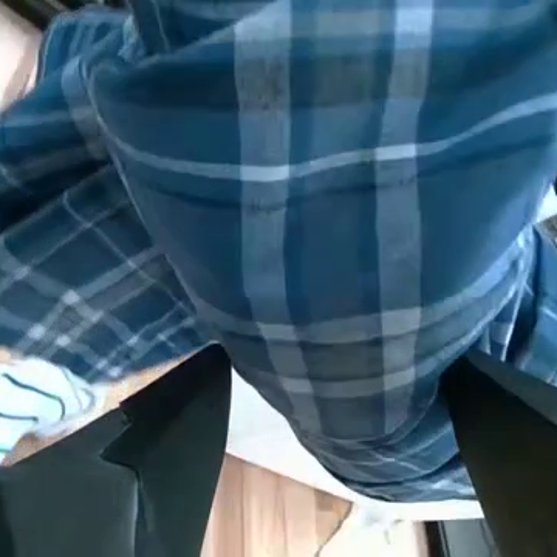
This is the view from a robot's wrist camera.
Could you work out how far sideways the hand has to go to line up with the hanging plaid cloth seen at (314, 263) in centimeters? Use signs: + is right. -0.7
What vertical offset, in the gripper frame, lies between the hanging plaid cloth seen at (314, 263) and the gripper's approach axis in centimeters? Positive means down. -3.1
